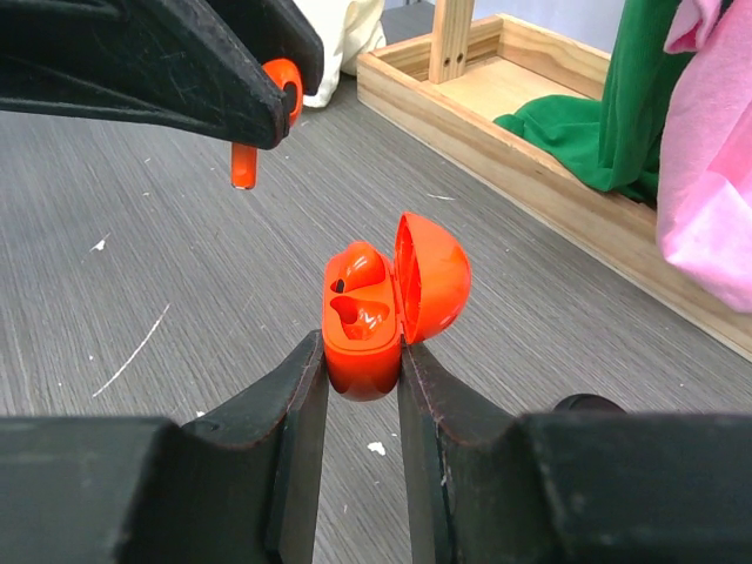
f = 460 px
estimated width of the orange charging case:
46 mm
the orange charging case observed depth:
126 mm
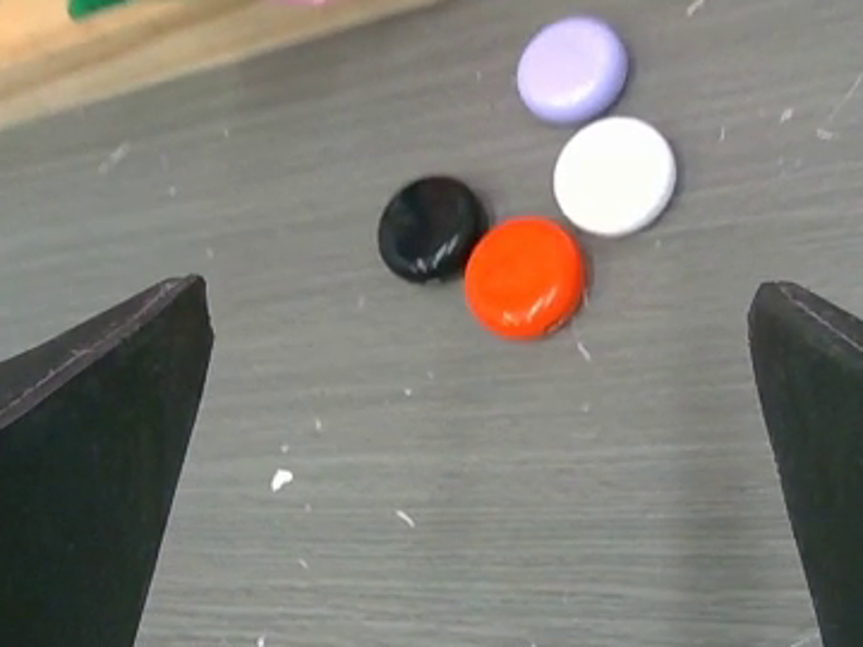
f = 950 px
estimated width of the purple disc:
48 mm
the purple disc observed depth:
401 mm
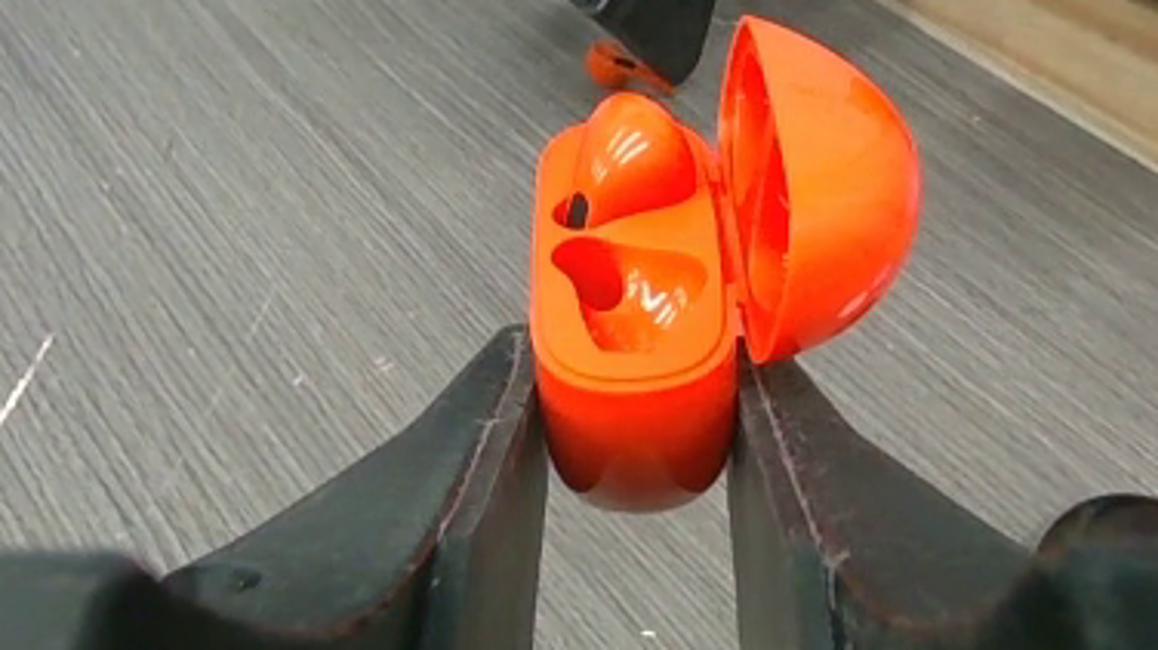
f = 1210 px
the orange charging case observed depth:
127 mm
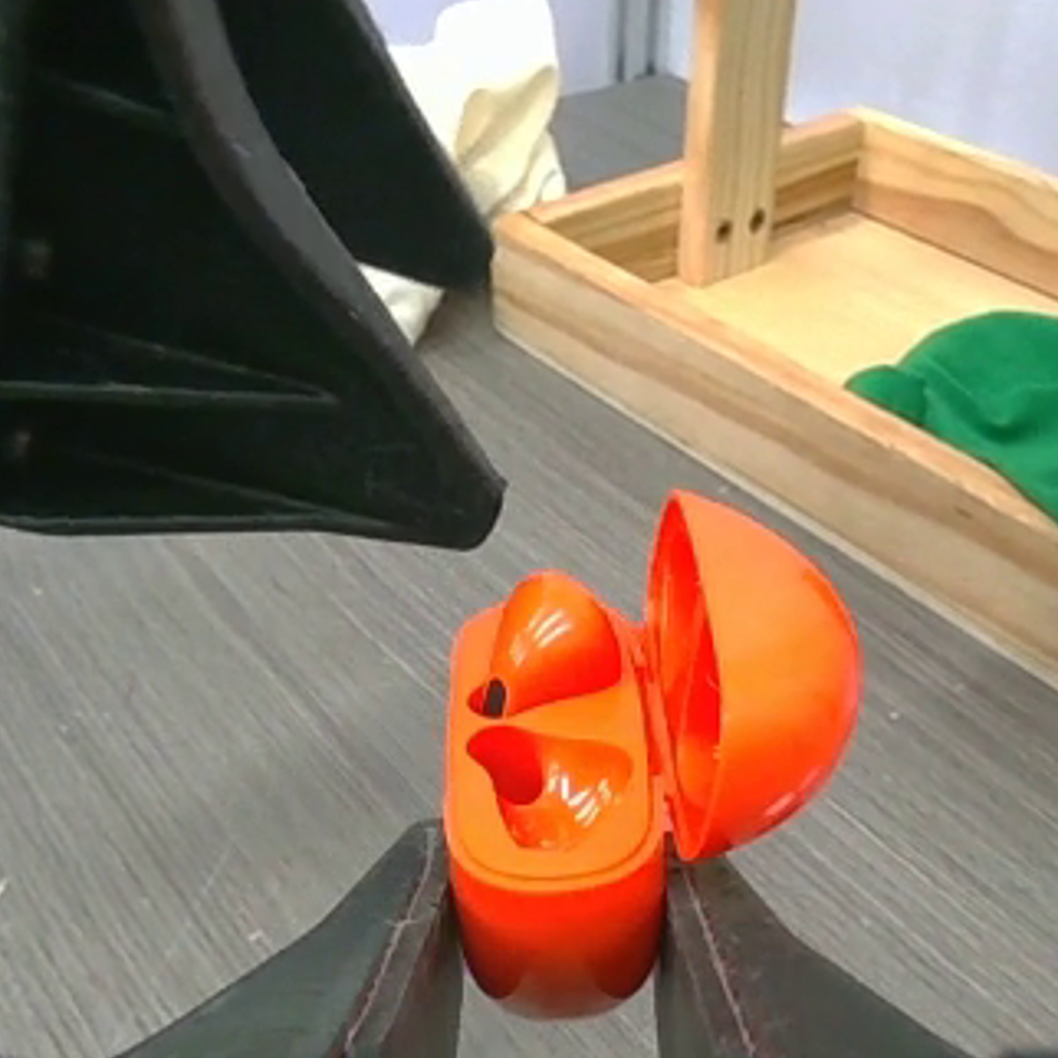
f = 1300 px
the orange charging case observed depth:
127 mm
